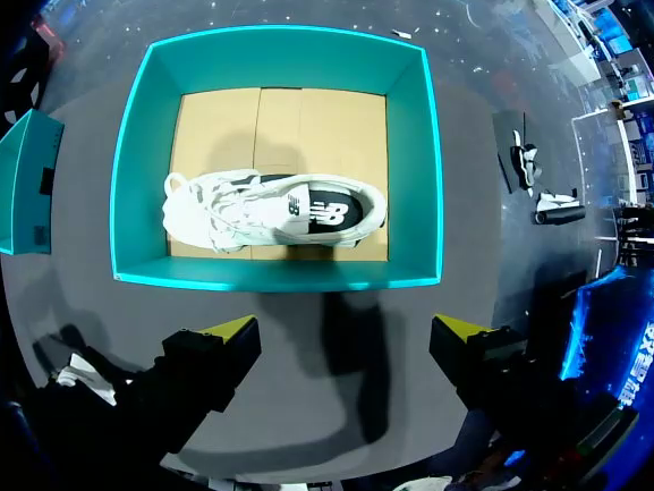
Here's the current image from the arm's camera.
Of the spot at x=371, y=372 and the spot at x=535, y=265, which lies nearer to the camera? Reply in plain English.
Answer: The nearer to the camera, of the spot at x=371, y=372 and the spot at x=535, y=265, is the spot at x=371, y=372.
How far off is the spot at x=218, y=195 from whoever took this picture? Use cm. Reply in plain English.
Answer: In this image, the depth of the spot at x=218, y=195 is roughly 25.1 cm.
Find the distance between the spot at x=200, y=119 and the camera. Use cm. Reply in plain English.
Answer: Seen from the camera, the spot at x=200, y=119 lies at a depth of 30.7 cm.
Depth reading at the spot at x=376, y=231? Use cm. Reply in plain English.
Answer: Along the camera's viewing axis, the spot at x=376, y=231 is 36.9 cm out.
